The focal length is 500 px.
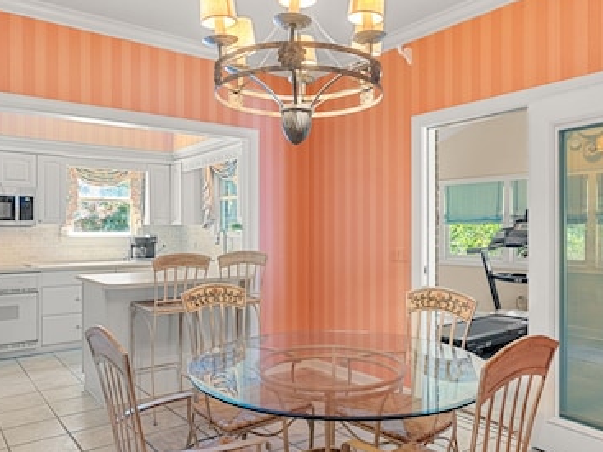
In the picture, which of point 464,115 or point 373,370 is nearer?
point 373,370

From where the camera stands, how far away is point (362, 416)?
1.65 metres

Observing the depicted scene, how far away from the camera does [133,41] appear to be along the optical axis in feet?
12.6

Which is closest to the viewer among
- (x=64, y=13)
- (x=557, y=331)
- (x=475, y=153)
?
(x=557, y=331)

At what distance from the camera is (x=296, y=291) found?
4705 millimetres

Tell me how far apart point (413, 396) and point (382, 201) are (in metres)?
2.46

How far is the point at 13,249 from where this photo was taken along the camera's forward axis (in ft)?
18.9

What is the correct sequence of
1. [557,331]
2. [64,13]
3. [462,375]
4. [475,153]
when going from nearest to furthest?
[462,375] < [557,331] < [64,13] < [475,153]

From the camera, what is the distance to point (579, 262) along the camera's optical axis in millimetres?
2864

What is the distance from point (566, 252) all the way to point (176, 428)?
2676 mm

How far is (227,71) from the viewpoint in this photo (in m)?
2.09

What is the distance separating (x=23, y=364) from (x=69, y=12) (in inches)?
135

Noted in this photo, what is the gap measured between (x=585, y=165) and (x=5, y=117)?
5.75 meters

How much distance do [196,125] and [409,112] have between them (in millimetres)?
1693

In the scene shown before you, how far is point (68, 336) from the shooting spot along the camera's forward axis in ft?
17.8

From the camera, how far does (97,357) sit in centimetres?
167

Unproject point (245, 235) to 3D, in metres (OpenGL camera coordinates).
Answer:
(-0.49, -0.10, -4.43)

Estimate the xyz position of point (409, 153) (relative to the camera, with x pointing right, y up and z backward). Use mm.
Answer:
(831, 545, -3927)

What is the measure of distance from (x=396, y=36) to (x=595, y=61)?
150 centimetres

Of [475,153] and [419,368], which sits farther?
[475,153]

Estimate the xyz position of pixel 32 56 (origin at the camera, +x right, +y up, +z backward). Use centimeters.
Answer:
(-182, 113, -343)

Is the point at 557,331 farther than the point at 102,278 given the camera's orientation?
No

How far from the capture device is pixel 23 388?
4.17 metres
